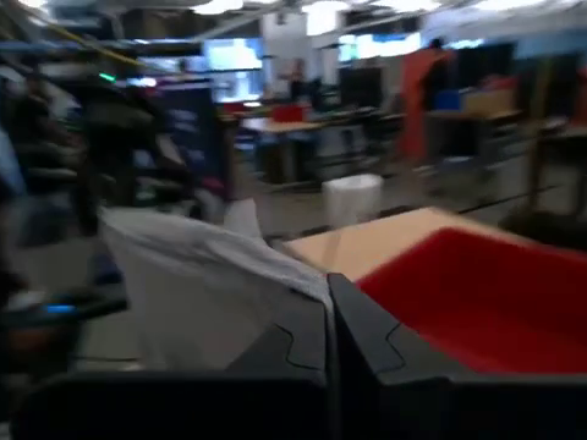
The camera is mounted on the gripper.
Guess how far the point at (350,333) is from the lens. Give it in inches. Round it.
About 3 in from the camera.
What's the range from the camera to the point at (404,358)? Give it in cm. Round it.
Around 6 cm.
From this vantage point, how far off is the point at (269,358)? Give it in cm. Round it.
It's roughly 6 cm from the lens.
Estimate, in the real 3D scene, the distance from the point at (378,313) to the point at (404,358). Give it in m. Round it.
~0.02 m
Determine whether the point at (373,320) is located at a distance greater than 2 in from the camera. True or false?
true
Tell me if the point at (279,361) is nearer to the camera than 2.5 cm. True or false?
false
